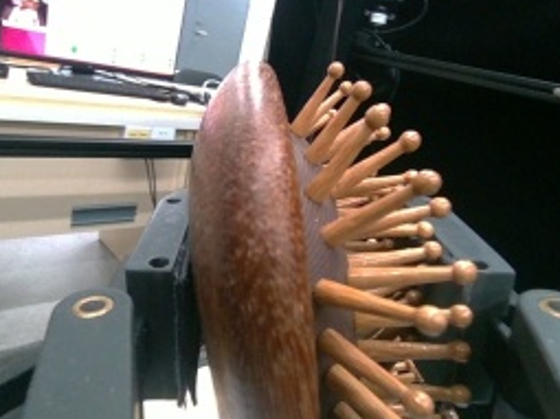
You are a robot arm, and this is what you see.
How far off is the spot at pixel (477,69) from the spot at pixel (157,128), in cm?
86.8 centimetres
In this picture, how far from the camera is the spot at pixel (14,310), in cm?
149.0 centimetres
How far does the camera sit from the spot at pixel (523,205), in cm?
116.2 centimetres
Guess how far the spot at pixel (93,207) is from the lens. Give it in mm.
1428 millimetres
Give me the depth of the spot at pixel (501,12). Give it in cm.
113.1 centimetres
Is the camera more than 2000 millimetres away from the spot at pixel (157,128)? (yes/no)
No
